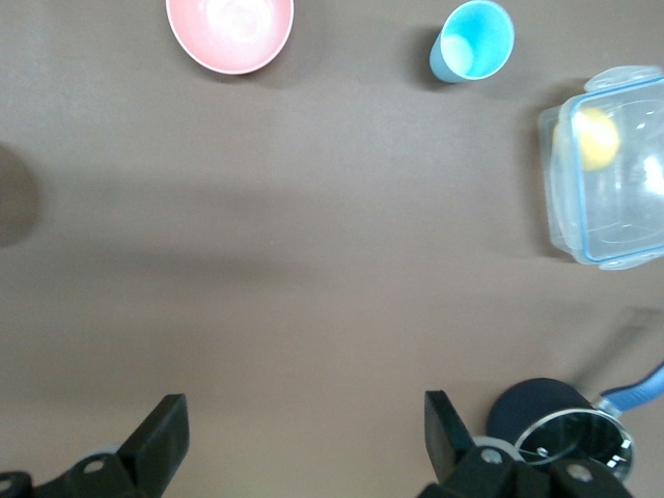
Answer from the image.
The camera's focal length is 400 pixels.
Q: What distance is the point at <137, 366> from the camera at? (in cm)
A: 57.2
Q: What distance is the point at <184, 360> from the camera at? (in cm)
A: 57.2
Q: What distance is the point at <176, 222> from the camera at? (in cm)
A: 52.4
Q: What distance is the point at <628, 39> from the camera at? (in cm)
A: 49.8
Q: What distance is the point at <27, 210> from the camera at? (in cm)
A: 51.0
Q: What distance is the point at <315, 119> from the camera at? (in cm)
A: 50.4
